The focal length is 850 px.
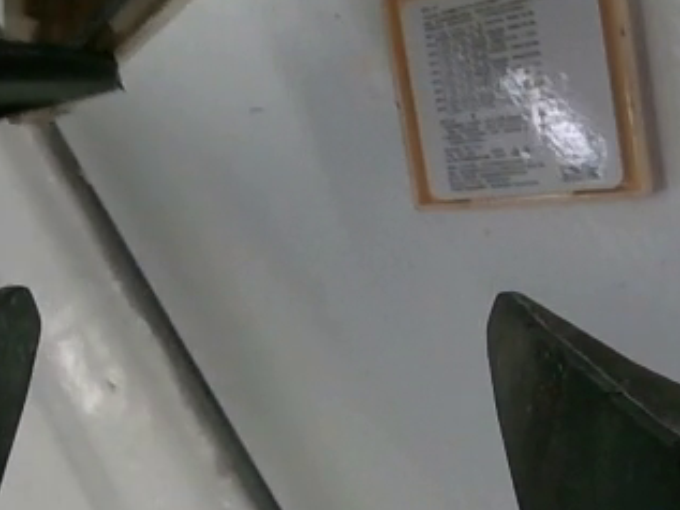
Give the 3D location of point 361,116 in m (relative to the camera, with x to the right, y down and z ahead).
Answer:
(0.007, -0.045, 0.272)

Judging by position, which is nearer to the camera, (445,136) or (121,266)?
(445,136)

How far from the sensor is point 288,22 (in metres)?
0.282

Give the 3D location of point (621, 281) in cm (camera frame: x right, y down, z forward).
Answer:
(7.5, 0.7, 23.0)

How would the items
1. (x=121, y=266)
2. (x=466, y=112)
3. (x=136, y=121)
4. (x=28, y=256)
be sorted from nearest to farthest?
(x=466, y=112), (x=136, y=121), (x=121, y=266), (x=28, y=256)

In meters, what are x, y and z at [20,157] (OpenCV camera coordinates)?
(-0.160, -0.049, 0.409)

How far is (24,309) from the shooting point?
0.478ft

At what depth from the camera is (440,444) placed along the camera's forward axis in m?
0.285

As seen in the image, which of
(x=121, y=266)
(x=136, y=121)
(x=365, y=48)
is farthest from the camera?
(x=121, y=266)

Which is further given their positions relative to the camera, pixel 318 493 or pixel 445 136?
pixel 318 493

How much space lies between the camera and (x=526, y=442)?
0.130m

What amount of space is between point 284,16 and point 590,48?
11.4cm

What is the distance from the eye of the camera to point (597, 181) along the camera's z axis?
216 mm

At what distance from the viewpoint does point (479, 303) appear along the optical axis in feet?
0.856

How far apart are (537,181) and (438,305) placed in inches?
2.39

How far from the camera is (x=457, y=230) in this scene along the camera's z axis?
0.850 ft

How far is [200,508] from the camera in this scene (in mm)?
376

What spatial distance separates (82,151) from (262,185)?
117 millimetres

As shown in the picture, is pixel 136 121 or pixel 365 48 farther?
pixel 136 121

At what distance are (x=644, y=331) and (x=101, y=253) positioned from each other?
24.6 cm

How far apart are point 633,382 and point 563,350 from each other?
13 millimetres

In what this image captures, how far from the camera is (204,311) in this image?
35.0 centimetres

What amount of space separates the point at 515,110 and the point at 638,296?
2.32 inches
